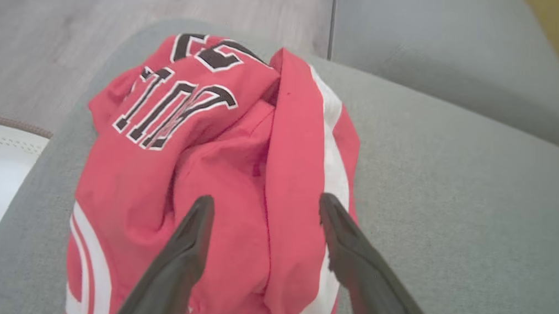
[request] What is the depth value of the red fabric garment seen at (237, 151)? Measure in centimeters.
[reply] Somewhere near 17.5 cm.
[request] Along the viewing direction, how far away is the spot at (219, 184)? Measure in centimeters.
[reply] It's roughly 15.8 cm from the lens.
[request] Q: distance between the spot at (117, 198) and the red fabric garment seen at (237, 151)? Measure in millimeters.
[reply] Approximately 78 mm.
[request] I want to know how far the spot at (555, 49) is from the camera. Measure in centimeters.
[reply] Maybe 74.6 cm.
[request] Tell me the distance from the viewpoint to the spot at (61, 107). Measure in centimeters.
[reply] It's about 62.8 cm away.
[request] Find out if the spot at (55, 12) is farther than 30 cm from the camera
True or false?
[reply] True
